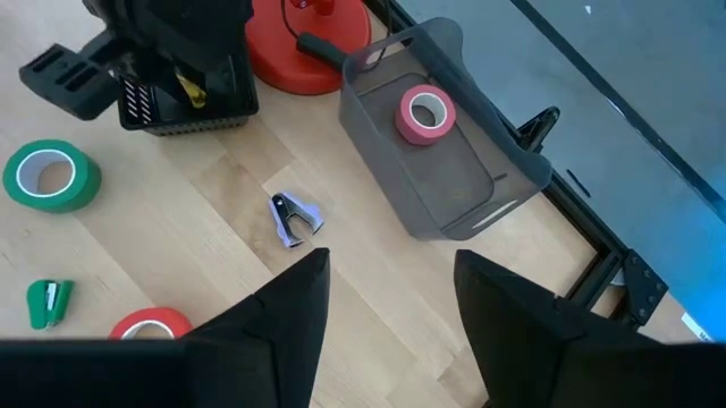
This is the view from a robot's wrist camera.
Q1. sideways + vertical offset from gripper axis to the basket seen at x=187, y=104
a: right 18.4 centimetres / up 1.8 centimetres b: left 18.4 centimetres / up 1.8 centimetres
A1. b

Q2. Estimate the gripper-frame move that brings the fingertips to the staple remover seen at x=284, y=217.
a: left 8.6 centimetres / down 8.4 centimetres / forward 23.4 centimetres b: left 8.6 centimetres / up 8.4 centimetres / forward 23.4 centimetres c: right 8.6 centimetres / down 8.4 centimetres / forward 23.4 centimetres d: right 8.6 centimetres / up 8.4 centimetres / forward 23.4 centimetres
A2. a

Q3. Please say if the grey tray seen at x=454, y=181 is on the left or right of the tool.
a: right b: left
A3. a

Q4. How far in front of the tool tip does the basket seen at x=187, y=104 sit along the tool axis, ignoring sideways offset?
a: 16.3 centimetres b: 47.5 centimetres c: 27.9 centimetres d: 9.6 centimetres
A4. c

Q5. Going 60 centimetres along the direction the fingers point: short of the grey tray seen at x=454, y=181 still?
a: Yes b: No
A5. b

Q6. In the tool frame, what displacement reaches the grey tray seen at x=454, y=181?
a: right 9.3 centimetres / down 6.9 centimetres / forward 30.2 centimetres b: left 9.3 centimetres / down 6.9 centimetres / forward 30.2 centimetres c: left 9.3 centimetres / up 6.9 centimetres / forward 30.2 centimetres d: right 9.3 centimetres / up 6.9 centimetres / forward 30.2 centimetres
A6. a

